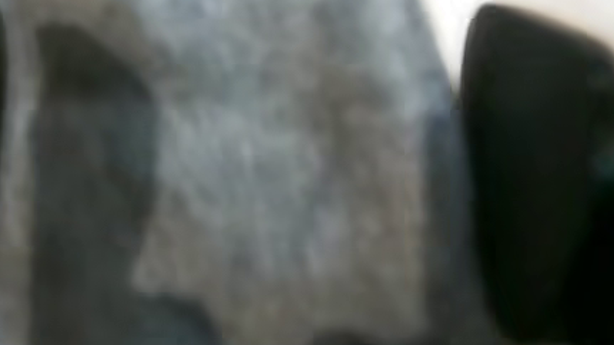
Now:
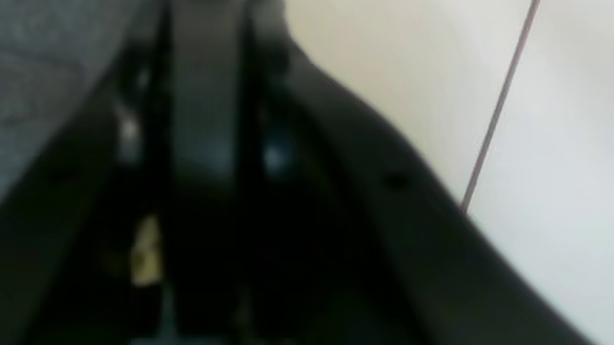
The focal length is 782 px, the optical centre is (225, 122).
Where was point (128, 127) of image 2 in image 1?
on the gripper
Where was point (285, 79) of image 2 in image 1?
on the gripper
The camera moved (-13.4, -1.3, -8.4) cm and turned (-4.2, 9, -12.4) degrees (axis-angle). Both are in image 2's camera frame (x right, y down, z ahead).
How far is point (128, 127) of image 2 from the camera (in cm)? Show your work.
In image 1: it moves with the camera, so can't triangulate
Estimated depth ≈ 9.3 cm
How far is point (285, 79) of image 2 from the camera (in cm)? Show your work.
In image 1: it moves with the camera, so can't triangulate
Estimated depth ≈ 10.0 cm
